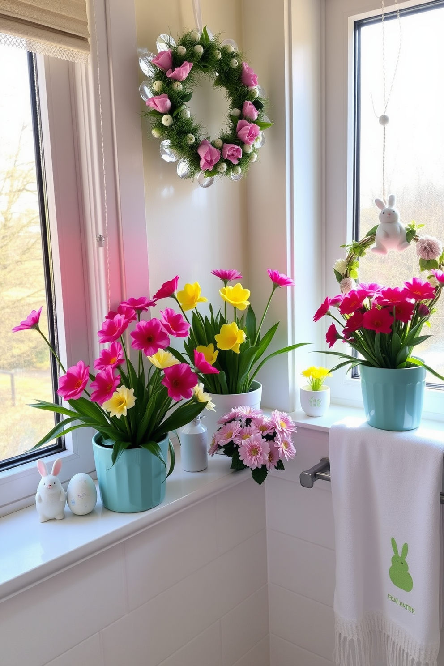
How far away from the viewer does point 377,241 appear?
1225 millimetres

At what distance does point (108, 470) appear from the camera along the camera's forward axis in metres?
1.07

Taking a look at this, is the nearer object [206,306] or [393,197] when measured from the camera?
[393,197]

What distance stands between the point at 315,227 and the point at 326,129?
27 cm

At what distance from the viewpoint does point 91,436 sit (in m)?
1.24

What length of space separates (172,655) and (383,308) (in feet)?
2.97

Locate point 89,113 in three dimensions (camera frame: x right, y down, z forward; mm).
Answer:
(-276, -458, 1133)

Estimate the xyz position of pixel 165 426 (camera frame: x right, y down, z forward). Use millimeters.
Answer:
(-115, 190, 1106)

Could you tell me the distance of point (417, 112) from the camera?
1361 millimetres

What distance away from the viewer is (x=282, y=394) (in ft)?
4.91

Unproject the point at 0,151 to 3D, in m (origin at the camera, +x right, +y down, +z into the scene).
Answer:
(-0.44, -0.36, 1.07)

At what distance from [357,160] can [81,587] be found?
1.23 metres

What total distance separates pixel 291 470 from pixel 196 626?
1.46ft

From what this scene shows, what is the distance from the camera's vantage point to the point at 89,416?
3.49ft

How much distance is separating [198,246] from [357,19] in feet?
2.40

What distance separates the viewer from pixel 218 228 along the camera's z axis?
1.45 m

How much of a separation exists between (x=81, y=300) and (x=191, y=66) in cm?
55

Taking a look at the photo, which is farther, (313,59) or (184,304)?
(313,59)

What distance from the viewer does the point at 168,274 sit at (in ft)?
4.34

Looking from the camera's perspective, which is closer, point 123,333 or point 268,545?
point 123,333

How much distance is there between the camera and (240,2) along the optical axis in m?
1.43
